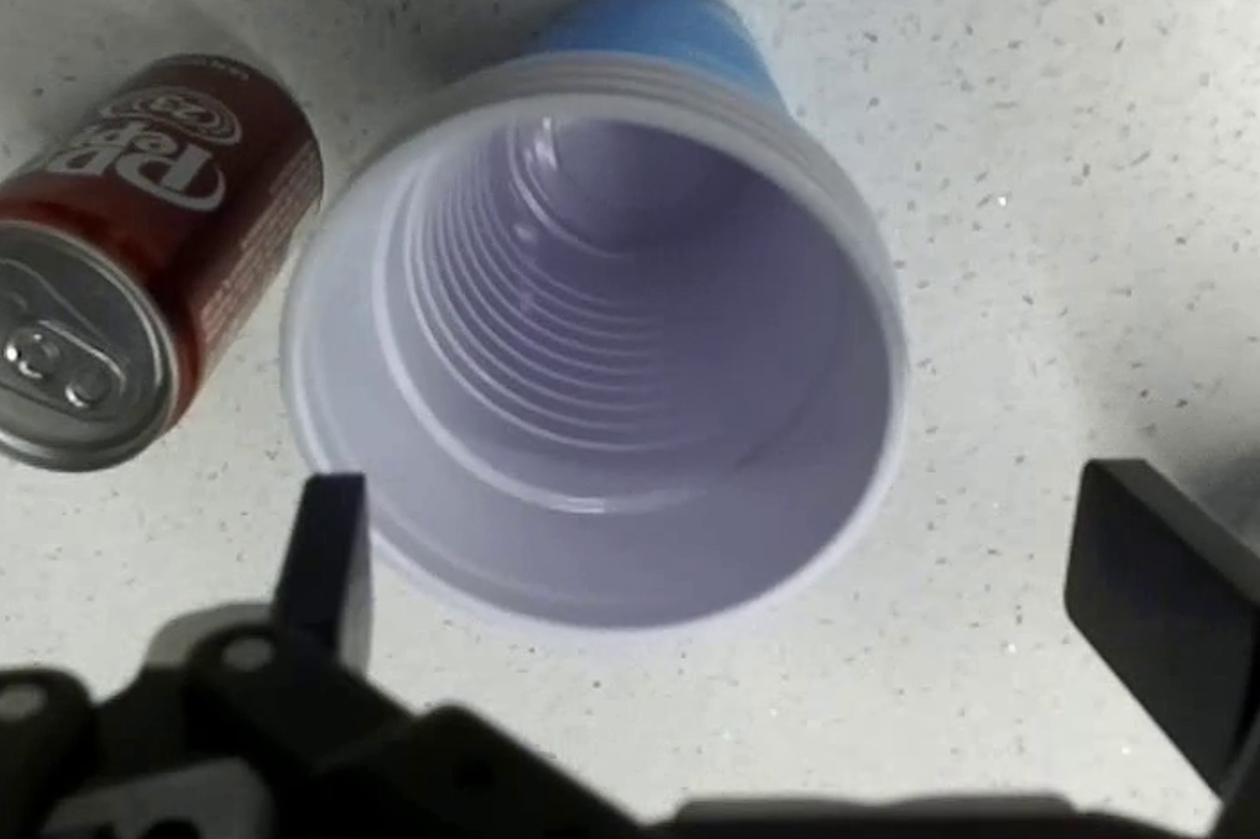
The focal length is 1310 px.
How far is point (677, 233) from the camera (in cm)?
30.8
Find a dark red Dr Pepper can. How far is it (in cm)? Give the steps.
Pixel: (158, 226)
Endpoints: (43, 157), (208, 363)
Apparent size = √((208 - 43)² + (363 - 157)²) = 264 px
Physical size ≈ 5.4 cm
Distance = focal length × physical size / apparent size = 1310 × 5.4 / 264 = 26.8 cm
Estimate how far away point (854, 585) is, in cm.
36.9
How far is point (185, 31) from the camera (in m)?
0.33
